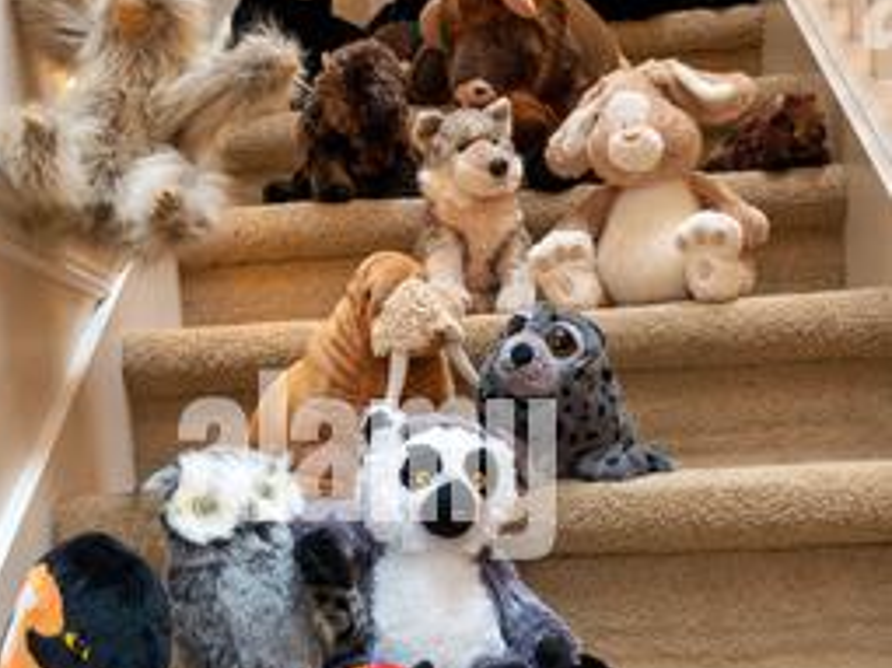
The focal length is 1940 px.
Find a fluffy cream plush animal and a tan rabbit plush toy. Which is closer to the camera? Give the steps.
Fluffy cream plush animal: at (124, 89), depth ≈ 190.2 cm
Tan rabbit plush toy: at (648, 194), depth ≈ 221.2 cm
Depths: 190.2 < 221.2
Closer to the camera: fluffy cream plush animal
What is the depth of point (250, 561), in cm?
168.9
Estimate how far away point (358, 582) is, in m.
1.730
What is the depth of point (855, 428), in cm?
207.9
